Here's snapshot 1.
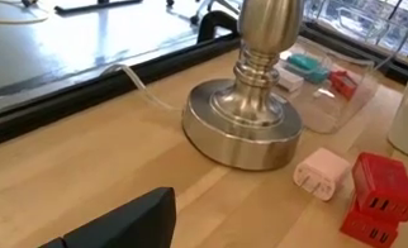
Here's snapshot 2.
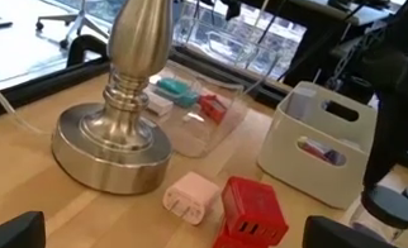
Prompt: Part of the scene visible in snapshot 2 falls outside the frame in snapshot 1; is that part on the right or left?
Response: right

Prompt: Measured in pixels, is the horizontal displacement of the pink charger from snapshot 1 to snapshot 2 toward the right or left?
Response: left

